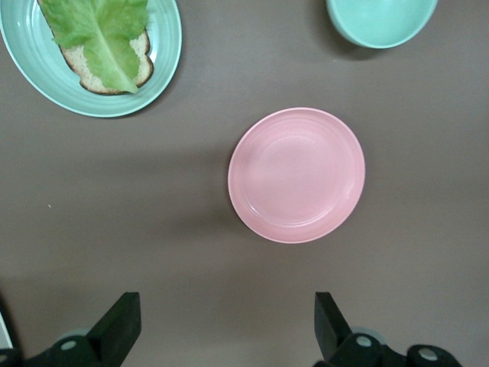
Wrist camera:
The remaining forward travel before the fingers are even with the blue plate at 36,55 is 20.2 centimeters.
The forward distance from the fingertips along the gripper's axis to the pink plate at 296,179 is 27.8 centimeters.
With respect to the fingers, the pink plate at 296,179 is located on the right.
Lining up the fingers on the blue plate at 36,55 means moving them 24.0 centimeters to the left and 20.1 centimeters up.
